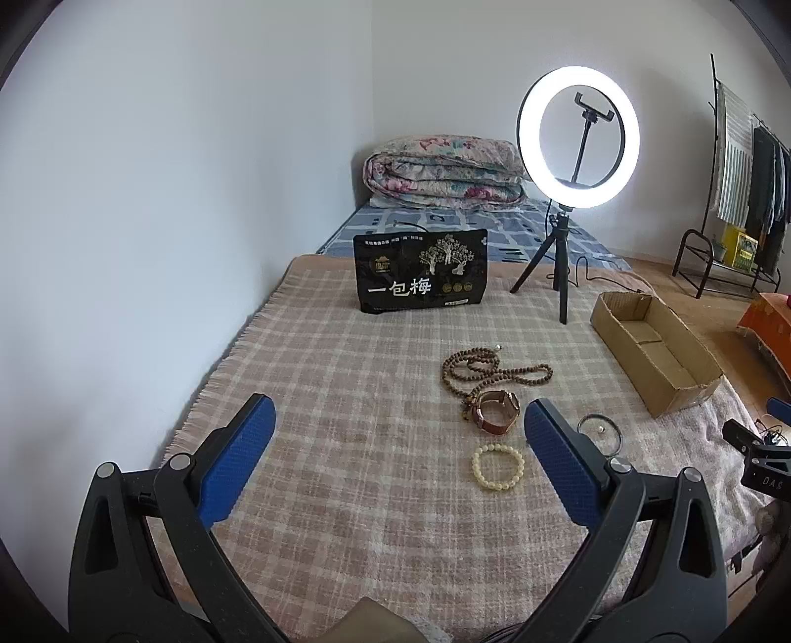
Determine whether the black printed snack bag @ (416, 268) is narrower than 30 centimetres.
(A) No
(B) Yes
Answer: B
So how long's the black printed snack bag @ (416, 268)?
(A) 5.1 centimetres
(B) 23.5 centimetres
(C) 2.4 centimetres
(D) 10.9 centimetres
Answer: B
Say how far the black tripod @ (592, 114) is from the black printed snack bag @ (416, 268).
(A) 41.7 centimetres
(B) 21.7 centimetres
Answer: A
